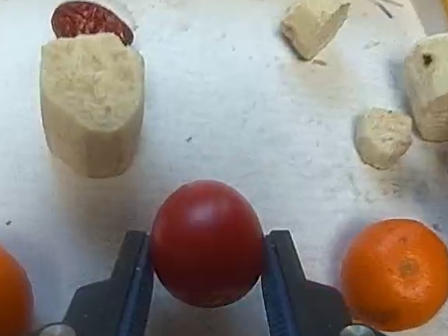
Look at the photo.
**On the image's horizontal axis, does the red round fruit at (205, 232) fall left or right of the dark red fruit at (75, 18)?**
Right

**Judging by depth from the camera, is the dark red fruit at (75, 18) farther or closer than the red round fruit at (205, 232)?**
Farther

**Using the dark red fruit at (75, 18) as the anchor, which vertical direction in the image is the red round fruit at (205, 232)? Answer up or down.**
Down

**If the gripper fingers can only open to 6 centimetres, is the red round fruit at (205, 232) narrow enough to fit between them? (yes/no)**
Yes

